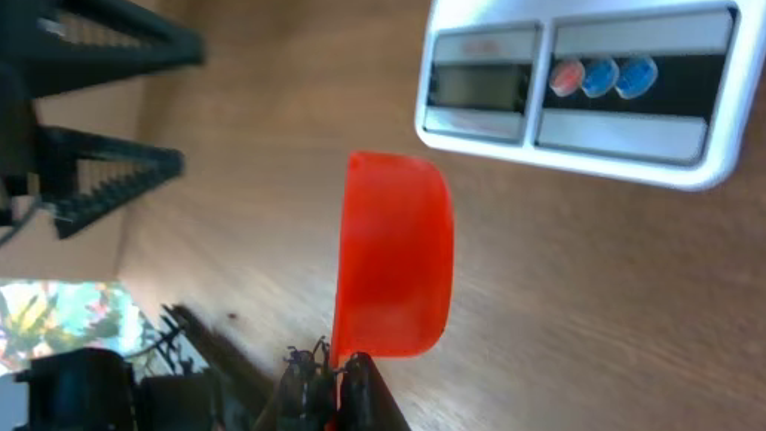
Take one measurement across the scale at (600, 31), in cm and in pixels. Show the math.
Actual size ≈ 15.5 cm
Opposite edges: (432, 10), (761, 64)
Size in the image = √((761 − 432)² + (64 − 10)²) = 333 px
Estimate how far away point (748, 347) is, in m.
0.164
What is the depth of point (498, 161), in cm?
25.4
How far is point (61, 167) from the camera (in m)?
0.263
